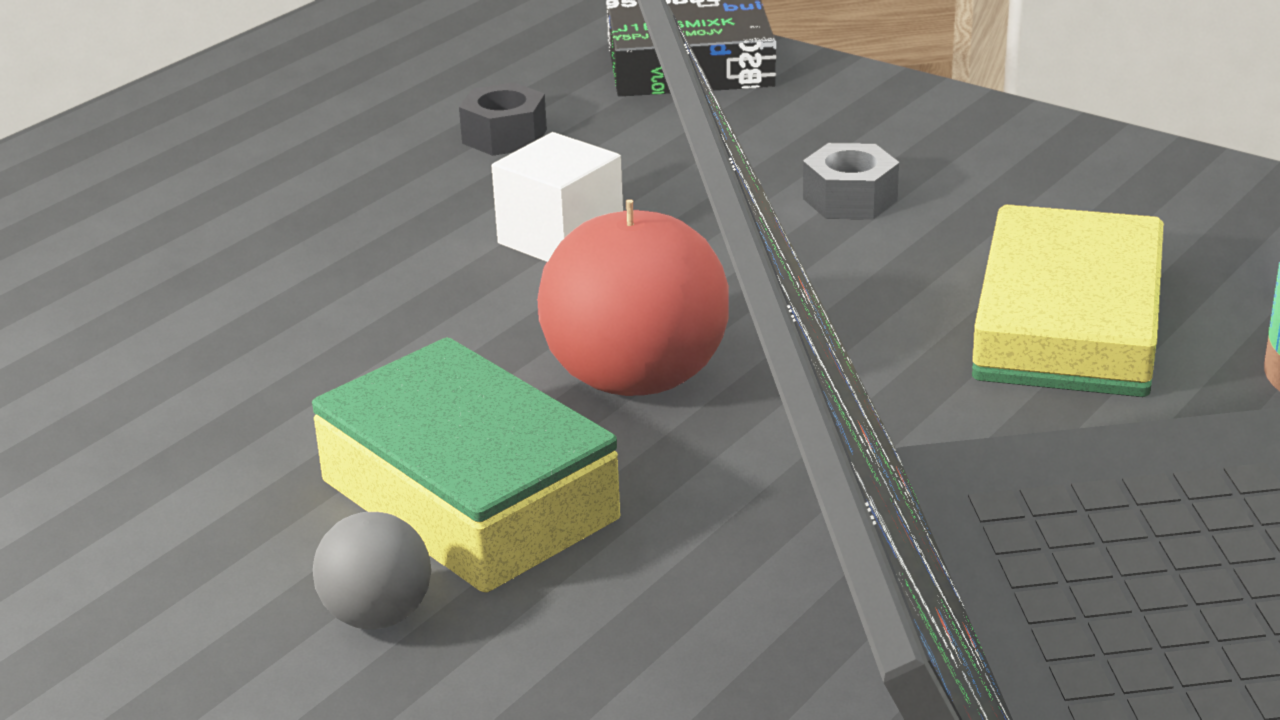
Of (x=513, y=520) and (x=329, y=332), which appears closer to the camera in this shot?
(x=513, y=520)

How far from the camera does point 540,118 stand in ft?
3.295

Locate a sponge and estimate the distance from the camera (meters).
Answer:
(469, 461), 0.701 meters

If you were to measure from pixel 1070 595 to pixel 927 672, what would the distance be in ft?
1.069

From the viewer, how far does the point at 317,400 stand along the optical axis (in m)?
0.738

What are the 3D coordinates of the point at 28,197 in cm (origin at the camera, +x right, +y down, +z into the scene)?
(-29.8, -7.9, 97.3)

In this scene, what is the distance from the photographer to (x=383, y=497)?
0.723 metres

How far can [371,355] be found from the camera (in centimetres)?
83.6

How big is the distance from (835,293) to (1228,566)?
24.3 cm

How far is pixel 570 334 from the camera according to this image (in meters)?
0.769

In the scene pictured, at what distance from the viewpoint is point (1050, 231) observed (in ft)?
2.801

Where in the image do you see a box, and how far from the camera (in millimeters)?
[712, 35], 1048 millimeters

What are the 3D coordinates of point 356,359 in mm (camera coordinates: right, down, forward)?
(-118, 0, 833)

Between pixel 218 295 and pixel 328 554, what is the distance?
0.253 meters

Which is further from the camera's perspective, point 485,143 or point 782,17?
point 782,17

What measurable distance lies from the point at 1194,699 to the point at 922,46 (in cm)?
135.2

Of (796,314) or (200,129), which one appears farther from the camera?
(200,129)

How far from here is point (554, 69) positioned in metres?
1.085

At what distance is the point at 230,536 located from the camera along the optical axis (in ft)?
2.396
